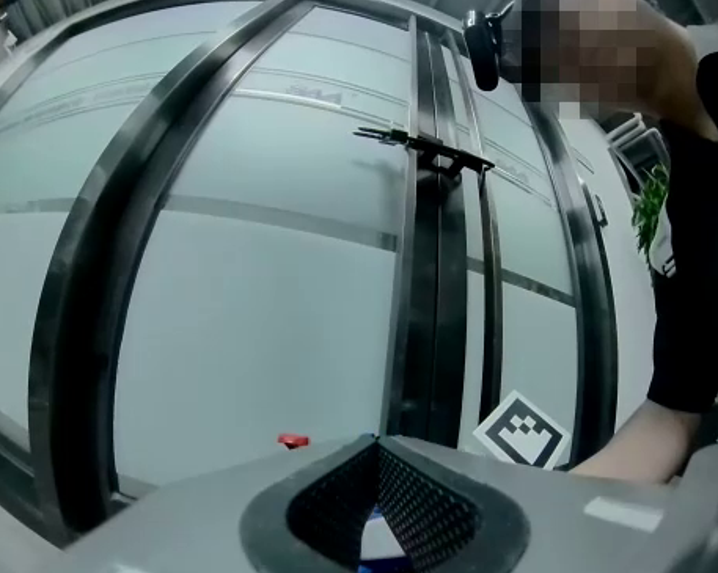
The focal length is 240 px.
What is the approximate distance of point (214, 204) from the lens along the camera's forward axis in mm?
526

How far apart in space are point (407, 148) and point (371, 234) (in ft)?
0.884

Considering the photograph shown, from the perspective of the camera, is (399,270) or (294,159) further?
(294,159)

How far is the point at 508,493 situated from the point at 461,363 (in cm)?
55.6

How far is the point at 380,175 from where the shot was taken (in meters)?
0.667

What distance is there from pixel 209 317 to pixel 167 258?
7.06 inches

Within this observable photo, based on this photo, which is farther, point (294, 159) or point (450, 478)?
point (294, 159)

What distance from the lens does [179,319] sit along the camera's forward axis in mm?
433

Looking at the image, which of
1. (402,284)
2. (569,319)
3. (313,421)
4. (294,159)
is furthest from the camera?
(569,319)

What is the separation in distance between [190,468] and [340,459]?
0.526 m

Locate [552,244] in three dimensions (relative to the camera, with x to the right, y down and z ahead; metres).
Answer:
(0.792, -0.204, 0.819)

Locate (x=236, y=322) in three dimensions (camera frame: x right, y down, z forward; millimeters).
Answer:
(-253, 69, 459)

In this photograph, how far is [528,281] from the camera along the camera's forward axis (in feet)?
2.333

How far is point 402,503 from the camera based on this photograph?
0.069 m

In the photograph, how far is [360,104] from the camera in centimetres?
75.4

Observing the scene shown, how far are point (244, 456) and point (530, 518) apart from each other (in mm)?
523

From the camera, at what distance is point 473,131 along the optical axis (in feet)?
2.477

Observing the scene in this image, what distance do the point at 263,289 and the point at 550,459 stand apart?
0.527 m

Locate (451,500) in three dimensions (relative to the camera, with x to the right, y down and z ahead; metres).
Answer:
(0.028, 0.064, 0.051)

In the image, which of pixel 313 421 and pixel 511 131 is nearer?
pixel 313 421

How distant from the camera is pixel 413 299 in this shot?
22.07 inches

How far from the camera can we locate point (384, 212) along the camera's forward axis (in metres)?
0.628

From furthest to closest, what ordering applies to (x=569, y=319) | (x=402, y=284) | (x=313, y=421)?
(x=569, y=319), (x=402, y=284), (x=313, y=421)
